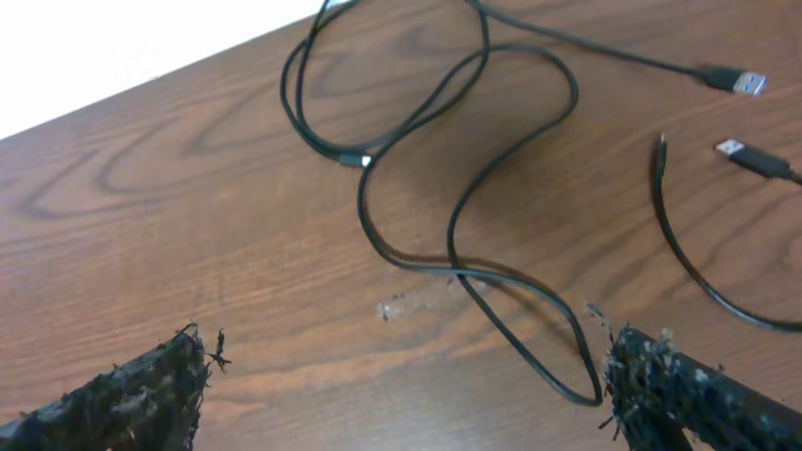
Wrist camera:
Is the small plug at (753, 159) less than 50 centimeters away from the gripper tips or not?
Yes.
